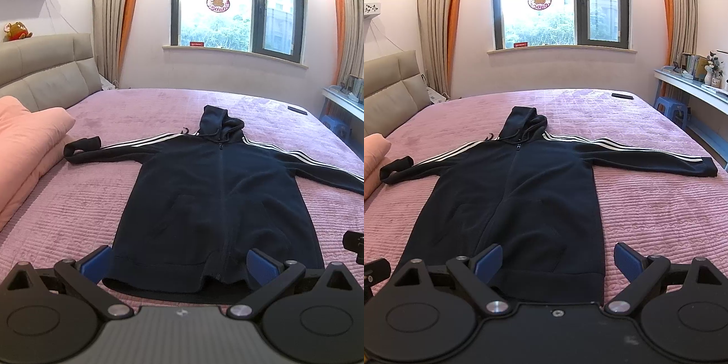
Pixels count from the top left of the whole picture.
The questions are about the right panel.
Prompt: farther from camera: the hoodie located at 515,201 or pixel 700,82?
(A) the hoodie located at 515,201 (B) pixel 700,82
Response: (B) pixel 700,82

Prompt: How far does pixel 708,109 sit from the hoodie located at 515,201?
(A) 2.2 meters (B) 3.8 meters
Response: (A) 2.2 meters

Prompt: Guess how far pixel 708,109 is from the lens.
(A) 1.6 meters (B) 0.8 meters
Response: (A) 1.6 meters

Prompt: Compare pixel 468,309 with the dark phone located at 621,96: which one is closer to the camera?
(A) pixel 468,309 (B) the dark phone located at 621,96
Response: (A) pixel 468,309

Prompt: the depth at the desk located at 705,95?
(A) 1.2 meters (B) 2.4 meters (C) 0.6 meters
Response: (A) 1.2 meters

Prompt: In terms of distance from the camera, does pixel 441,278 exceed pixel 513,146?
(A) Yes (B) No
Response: (B) No

